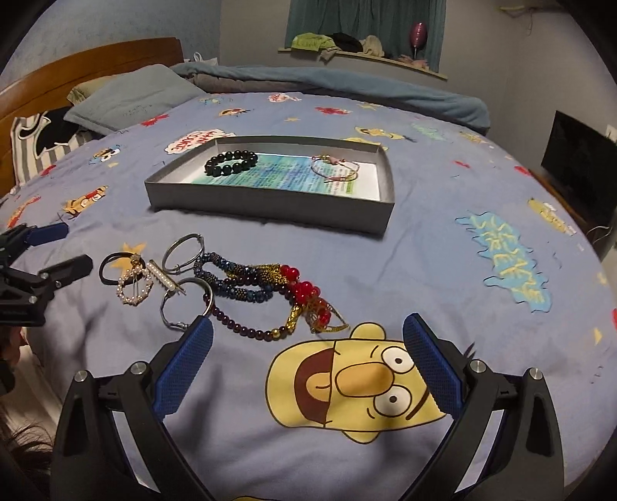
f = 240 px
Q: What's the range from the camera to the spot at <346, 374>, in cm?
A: Around 12.9 centimeters
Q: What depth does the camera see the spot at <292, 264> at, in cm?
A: Around 19.2 centimeters
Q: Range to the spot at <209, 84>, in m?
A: Around 1.012 meters
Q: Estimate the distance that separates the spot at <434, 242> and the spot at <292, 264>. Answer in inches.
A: Around 5.8 inches
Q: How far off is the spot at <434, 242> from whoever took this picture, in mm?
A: Around 220 millimeters
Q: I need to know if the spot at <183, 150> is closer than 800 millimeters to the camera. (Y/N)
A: Y
